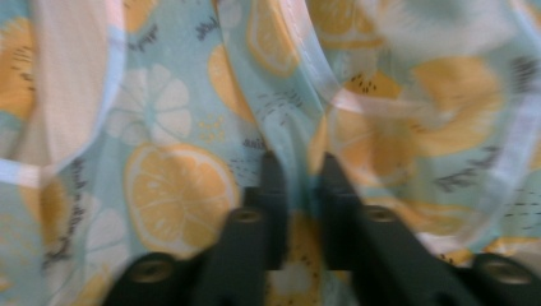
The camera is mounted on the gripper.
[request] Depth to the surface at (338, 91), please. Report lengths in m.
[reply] 0.106 m
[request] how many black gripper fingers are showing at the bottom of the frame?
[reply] Two black gripper fingers are showing.
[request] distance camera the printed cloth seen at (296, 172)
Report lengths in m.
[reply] 0.093 m
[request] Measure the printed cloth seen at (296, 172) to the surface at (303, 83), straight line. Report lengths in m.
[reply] 0.031 m
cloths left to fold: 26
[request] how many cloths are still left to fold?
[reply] 26 cloths
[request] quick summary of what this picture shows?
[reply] A close-up of a black two-fingered gripper over rumpled light blue-green fabric with a citrus print and pale edging.
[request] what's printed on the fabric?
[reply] It has yellow-orange citrus slices and fruit on a pale blue-green background, with some white slices and dark lettering.
